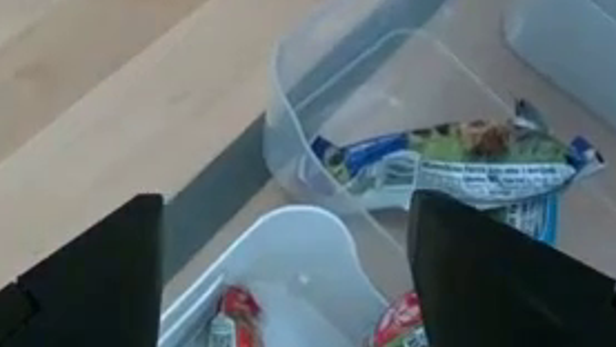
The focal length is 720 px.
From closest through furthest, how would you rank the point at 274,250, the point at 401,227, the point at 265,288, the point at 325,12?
the point at 274,250
the point at 265,288
the point at 401,227
the point at 325,12

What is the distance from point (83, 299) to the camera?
0.228 ft

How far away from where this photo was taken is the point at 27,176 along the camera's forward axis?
328mm

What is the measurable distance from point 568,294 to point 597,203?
33.6 centimetres

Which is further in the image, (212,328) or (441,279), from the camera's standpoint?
(212,328)

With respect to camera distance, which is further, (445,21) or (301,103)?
(445,21)

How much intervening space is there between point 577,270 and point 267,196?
0.905 ft

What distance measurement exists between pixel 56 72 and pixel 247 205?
118mm

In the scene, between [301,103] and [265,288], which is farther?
[301,103]

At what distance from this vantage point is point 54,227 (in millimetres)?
324

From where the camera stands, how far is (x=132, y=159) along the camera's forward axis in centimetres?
34.4

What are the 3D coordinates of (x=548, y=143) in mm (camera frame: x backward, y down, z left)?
(-344, -15, -106)

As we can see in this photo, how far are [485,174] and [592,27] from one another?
88 millimetres

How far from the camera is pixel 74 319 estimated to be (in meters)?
0.066

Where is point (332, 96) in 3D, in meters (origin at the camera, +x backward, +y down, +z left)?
(-0.380, -0.040, -0.012)

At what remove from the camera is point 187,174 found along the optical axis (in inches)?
13.69

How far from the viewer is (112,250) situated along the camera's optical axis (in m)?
0.082

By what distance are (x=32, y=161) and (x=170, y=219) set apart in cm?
7.2

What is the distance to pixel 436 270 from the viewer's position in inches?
3.80

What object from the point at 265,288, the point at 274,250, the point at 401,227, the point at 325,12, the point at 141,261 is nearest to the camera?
the point at 141,261

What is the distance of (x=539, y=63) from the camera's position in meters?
0.404

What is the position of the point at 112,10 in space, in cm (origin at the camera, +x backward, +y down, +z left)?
(-36.9, -8.7, 10.5)
